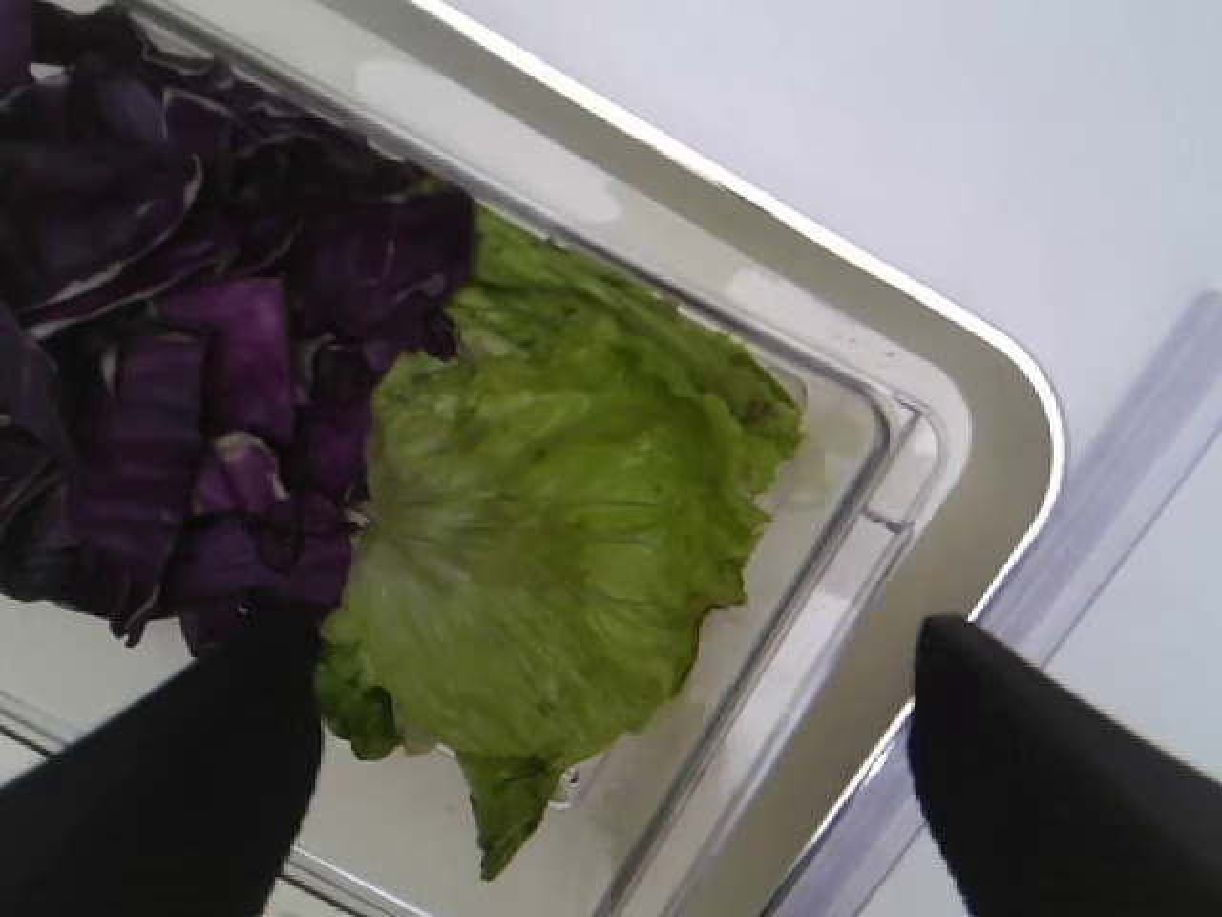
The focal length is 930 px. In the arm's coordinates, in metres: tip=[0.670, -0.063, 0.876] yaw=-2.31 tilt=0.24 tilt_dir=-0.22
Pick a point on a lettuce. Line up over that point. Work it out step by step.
Lettuce: at (556, 554)
Where the gripper would land: (653, 534)
Gap right in the picture ≈ -0.018 m
Gap up in the picture ≈ -0.002 m
Picture right, in the arm's axes = (cos(yaw), sin(yaw)) = (cos(-2.31), sin(-2.31)) = (-0.674, -0.739)
Picture up, in the arm's axes = (-sin(yaw), cos(yaw)) = (0.739, -0.674)
Move = gap right × picture right + gap up × picture up = -0.018 × (-0.674, -0.739) + (-0.002) × (0.739, -0.674) = (0.011, 0.015) m
New position = tip + move = (0.670, -0.063) + (0.011, 0.015) = (0.681, -0.048) m
Length of the move = √(0.011² + 0.015²) = 0.019 m
Lined up to begin with (within 0.02 m)? 0.019 < 0.02, so yes
